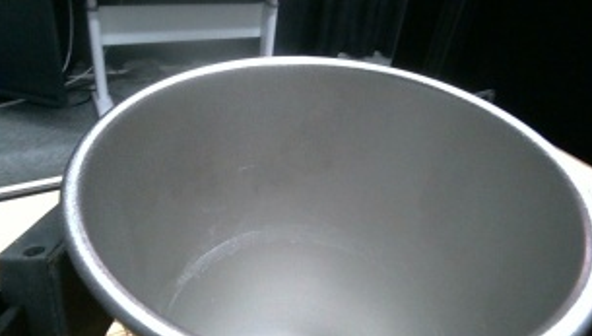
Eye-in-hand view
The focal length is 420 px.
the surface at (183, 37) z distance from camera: 1.72 metres
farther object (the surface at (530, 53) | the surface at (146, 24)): the surface at (146, 24)
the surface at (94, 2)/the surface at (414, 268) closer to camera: the surface at (414, 268)
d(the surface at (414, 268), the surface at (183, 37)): 1.78 metres
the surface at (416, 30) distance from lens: 1.46 metres
